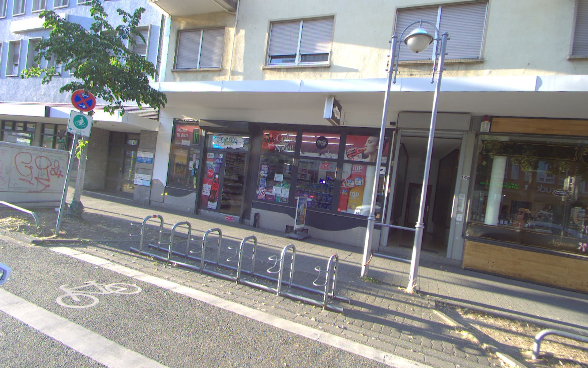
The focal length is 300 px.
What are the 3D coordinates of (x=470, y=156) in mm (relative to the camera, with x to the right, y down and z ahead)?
(4351, -844, 7490)

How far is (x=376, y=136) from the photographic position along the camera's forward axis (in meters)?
8.37

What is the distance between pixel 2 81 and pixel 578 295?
24631 mm

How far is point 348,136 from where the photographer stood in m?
8.67

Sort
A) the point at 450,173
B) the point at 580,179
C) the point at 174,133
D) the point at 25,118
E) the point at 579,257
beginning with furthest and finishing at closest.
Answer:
1. the point at 580,179
2. the point at 25,118
3. the point at 174,133
4. the point at 450,173
5. the point at 579,257

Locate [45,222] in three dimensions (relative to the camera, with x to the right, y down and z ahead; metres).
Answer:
(-5.41, 0.62, 6.55)

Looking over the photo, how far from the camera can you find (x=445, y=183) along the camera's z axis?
11.0 meters

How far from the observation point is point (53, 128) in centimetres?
1495

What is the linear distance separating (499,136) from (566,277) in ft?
10.9

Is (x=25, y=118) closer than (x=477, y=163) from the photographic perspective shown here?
No

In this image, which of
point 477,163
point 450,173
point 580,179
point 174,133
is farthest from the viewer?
point 580,179

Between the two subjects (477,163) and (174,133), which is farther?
(174,133)

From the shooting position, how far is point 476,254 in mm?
7296

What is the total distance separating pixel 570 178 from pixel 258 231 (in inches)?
595

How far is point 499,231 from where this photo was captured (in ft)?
23.4

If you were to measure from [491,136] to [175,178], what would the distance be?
10.1m

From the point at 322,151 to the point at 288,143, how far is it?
3.74ft

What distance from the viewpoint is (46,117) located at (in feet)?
38.0

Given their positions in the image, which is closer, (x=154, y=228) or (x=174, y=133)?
(x=154, y=228)

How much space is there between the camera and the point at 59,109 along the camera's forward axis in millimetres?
11377

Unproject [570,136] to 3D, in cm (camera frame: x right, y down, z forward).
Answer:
(608, -120, 669)

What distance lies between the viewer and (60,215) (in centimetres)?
772

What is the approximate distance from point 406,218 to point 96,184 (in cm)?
1403
